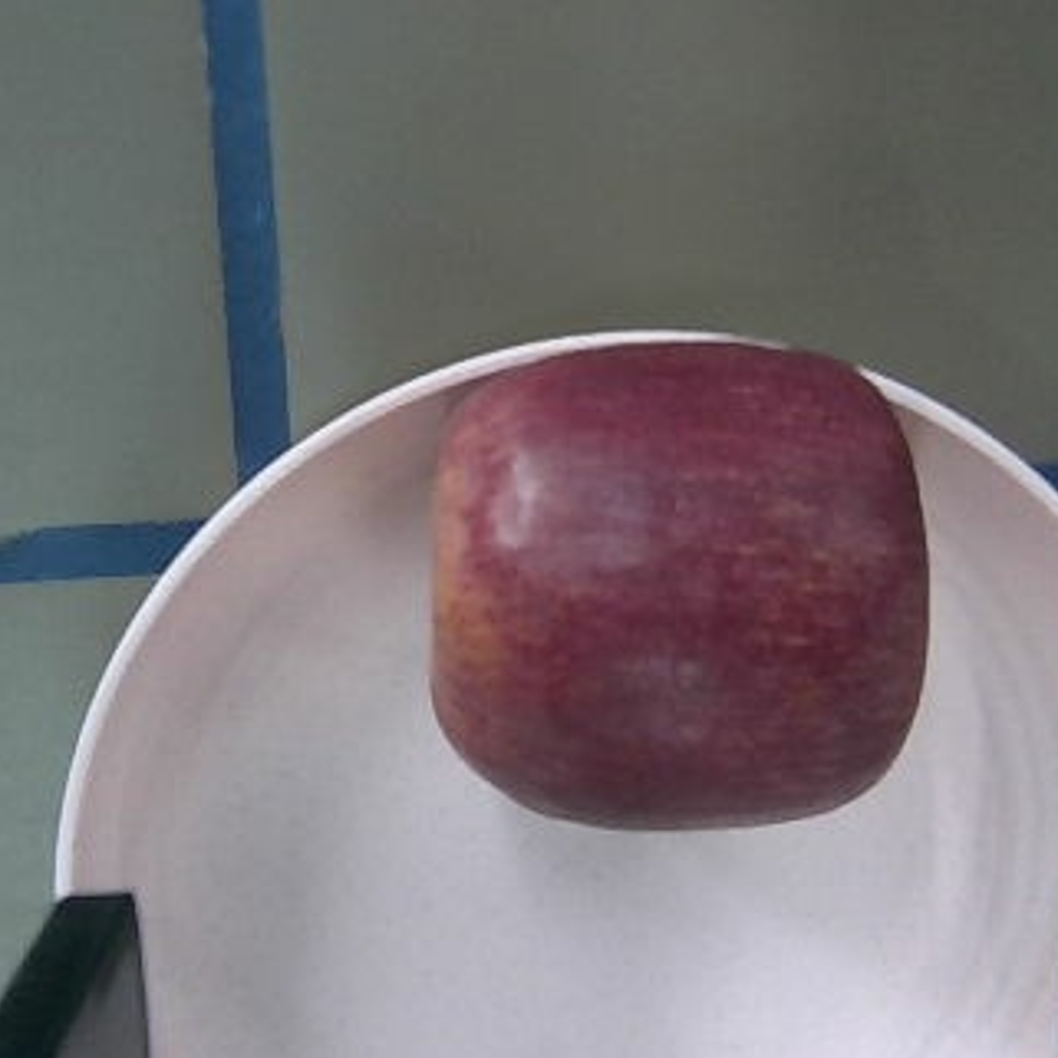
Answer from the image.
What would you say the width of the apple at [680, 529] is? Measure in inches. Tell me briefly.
The physical width of the apple at [680, 529] comes out to 2.7 in.

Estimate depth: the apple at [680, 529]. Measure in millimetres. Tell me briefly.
Seen from the camera, the apple at [680, 529] lies at a depth of 204 mm.

